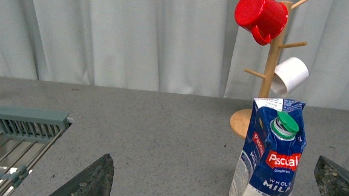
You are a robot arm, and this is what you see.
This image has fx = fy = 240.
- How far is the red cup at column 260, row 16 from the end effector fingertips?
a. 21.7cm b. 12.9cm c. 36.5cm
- c.
